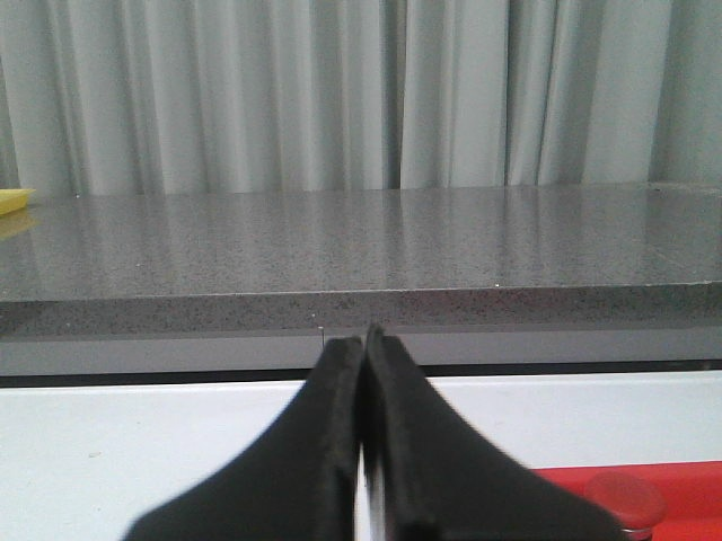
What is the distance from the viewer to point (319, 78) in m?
1.021

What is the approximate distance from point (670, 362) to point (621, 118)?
59.5cm

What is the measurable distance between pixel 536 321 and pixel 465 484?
52.0 centimetres

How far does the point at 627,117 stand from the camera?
1026 millimetres

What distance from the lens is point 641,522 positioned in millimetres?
272

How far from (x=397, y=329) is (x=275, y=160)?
0.642 m

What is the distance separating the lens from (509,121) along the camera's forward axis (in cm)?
105.6

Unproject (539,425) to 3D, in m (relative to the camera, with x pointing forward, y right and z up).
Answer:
(0.485, 0.155, -0.157)

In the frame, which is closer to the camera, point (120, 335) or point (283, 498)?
point (283, 498)

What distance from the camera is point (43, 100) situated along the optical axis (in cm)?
105.5

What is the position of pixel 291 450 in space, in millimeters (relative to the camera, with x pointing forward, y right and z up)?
(74, -9, -27)

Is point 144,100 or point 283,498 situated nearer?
point 283,498

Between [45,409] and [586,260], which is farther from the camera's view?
[586,260]

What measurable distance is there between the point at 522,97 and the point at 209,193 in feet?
2.087

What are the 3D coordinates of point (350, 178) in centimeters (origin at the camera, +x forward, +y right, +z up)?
(111.2, -2.3, 13.5)

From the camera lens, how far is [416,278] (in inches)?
22.66

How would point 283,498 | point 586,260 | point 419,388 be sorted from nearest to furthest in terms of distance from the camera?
point 283,498 → point 419,388 → point 586,260

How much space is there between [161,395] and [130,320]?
0.264ft

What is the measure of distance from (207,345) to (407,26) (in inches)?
26.83

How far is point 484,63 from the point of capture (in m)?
0.994

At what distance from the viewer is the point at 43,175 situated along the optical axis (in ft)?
3.562

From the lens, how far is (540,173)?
1080 millimetres

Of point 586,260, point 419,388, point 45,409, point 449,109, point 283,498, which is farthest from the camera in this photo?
point 449,109
